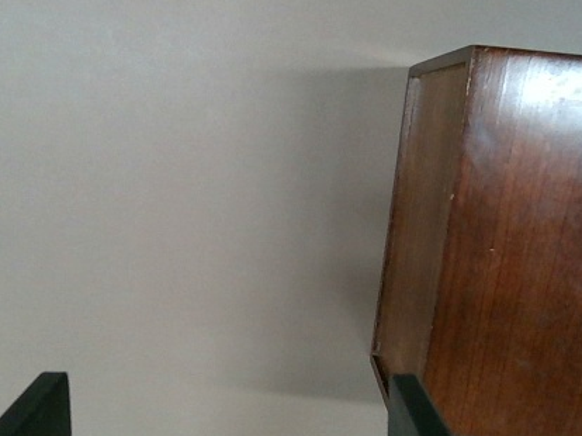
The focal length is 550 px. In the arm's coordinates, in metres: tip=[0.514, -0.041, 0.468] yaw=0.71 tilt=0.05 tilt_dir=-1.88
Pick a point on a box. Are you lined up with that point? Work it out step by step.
Box: at (568, 274)
Where the gripper would land: (272, 204)
Error right in the picture ≈ 0.233 m
Error up in the picture ≈ -0.031 m
Picture right, in the arm's axes = (cos(yaw), sin(yaw)) = (cos(0.71), sin(0.71)) = (0.758, 0.652)
Picture up, in the arm's axes = (-sin(yaw), cos(yaw)) = (-0.652, 0.758)
Move = error right × picture right + error up × picture up = 0.233 × (0.758, 0.652) + (-0.031) × (-0.652, 0.758) = (0.197, 0.128) m
Target = tip + move = (0.514, -0.041) + (0.197, 0.128) = (0.711, 0.087) m
Length of the move = √(0.197² + 0.128²) = 0.235 m
Lined up (within 0.02 m)? 0.235 ≥ 0.02, so no
